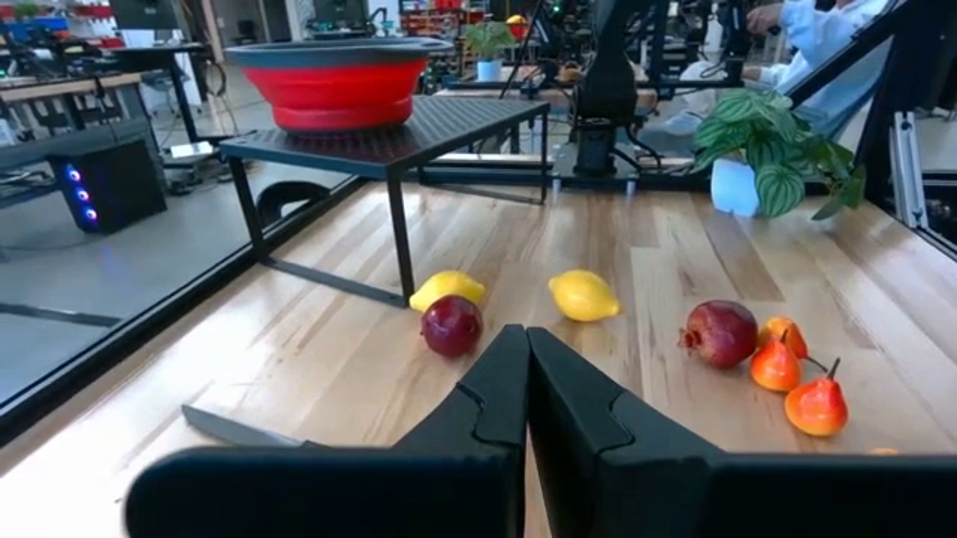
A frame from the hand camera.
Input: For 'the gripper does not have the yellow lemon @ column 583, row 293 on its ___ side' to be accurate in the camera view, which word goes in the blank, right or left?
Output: left
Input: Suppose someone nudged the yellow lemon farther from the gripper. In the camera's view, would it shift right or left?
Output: right
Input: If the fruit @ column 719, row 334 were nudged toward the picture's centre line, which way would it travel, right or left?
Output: left
